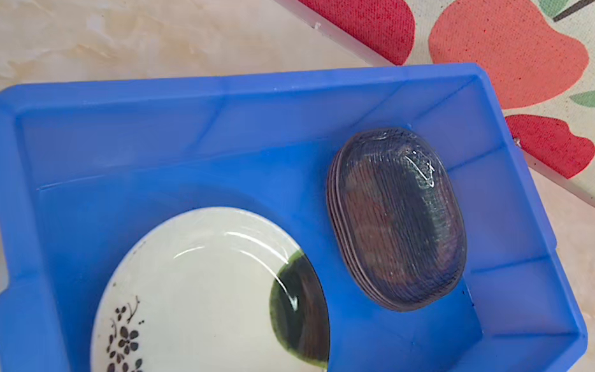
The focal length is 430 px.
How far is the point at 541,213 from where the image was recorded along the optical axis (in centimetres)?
35.3

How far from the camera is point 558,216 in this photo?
0.540m

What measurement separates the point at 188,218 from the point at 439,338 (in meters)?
0.247

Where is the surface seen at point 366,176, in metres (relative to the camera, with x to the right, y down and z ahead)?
(0.060, -0.008, 0.361)

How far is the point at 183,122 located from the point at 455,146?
0.259 m

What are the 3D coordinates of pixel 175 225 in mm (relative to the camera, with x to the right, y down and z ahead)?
(-75, 23, 277)

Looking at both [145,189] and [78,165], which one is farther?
[145,189]

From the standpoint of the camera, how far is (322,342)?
30.3cm

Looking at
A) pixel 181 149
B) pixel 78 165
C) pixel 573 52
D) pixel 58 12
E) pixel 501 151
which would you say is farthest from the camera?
pixel 573 52

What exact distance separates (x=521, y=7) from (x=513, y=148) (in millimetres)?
149

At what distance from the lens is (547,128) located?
54.3 centimetres

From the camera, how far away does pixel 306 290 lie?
1.022 ft

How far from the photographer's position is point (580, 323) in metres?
0.337

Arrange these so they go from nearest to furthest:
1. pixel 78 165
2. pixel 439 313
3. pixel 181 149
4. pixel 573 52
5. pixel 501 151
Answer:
1. pixel 78 165
2. pixel 181 149
3. pixel 501 151
4. pixel 439 313
5. pixel 573 52

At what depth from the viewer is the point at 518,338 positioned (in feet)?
1.217

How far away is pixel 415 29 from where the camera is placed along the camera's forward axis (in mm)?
455

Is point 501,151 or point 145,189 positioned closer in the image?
point 145,189

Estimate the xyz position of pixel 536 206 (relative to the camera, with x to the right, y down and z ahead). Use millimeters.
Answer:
(206, 16, 352)

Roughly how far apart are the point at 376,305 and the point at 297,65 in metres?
0.214

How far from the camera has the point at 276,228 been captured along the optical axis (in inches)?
12.32

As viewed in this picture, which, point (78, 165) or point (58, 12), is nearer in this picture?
point (78, 165)

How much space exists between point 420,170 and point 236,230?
0.610 feet
